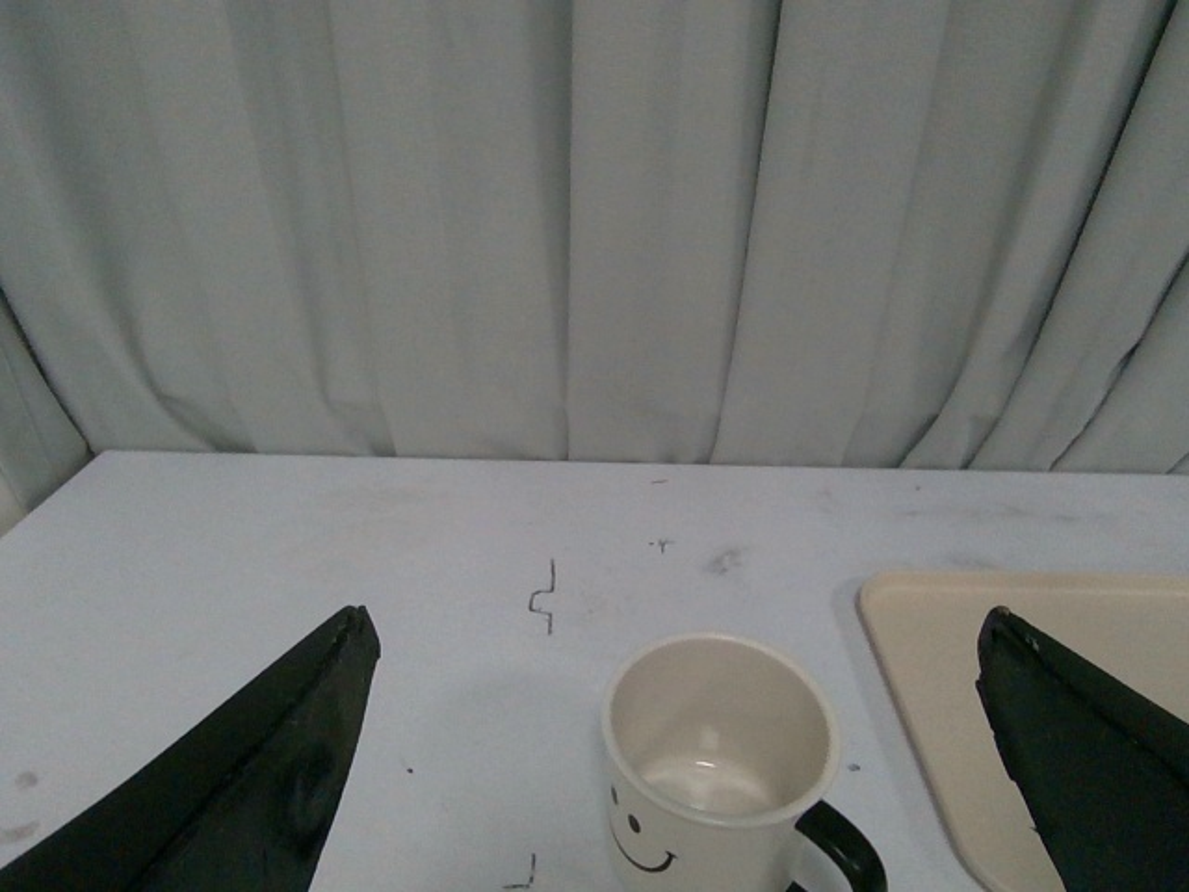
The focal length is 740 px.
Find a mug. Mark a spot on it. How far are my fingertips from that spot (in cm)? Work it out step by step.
Where the fingertips would meet: at (658, 613), depth ~ 10.2 cm
Mug: at (716, 768), depth ~ 37.8 cm
Ahead = object depth - fingertip depth = 37.8 - 10.2 = 27.6 cm
Right of the fingertips ~ 5.4 cm
Down from the fingertips ~ 13.8 cm
Total distance = sqrt(ahead**2 + right**2 + down**2) = sqrt(27.6**2 + 5.4**2 + 13.8**2) = 31.3 cm
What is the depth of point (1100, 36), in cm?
42.3
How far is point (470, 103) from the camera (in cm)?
44.8
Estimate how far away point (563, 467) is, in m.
0.622
